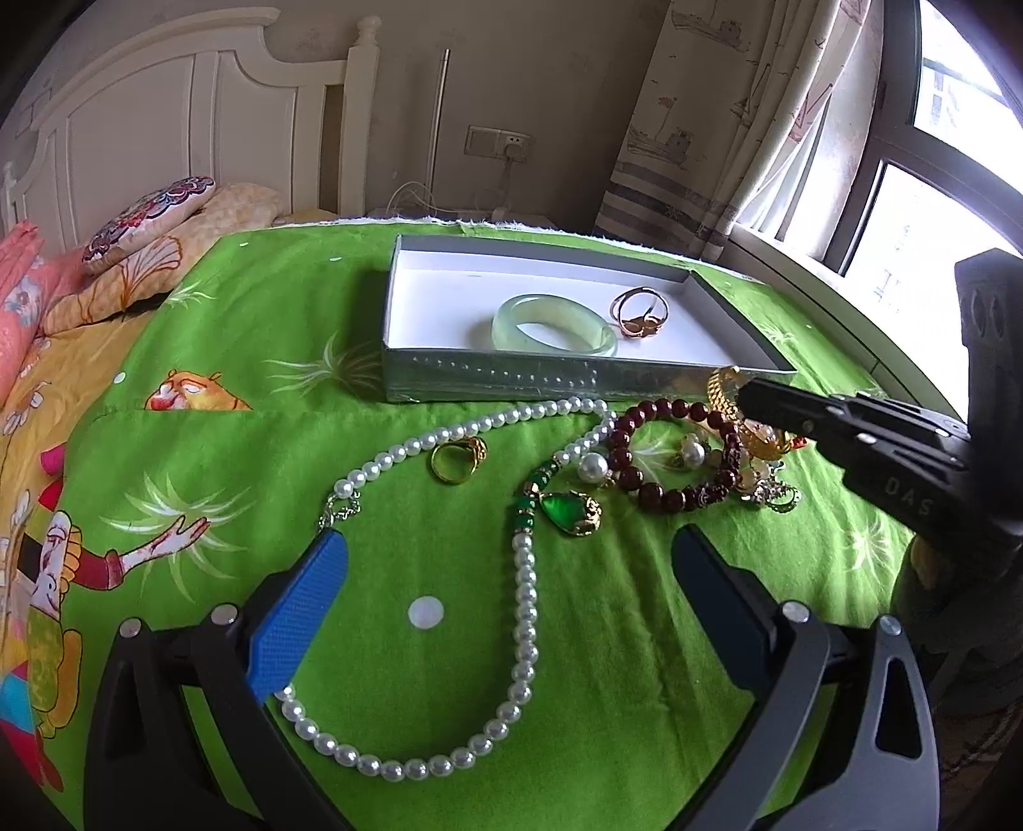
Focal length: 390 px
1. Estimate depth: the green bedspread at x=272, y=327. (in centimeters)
Approximately 21.8 cm.
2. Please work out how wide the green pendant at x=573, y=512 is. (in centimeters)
Approximately 2.3 cm.
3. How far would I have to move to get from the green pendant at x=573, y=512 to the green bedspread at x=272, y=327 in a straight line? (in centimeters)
Approximately 21.5 cm.
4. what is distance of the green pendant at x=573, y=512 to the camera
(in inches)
Approximately 6.2 in.
